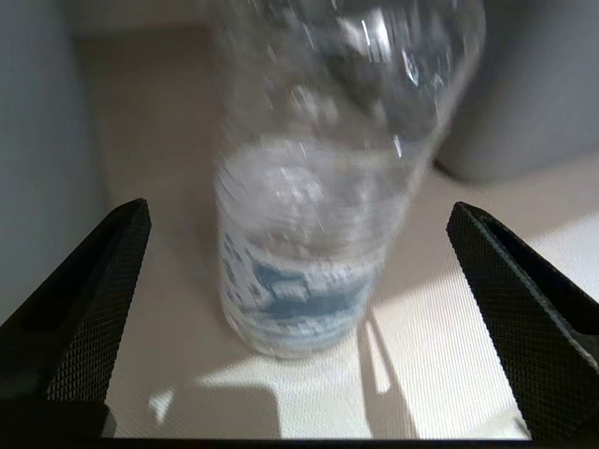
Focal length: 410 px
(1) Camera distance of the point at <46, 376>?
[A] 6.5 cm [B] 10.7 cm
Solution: A
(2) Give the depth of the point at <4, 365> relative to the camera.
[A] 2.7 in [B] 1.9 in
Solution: A
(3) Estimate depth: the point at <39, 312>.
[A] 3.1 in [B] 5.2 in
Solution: A
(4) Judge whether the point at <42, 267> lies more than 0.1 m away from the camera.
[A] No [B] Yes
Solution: B
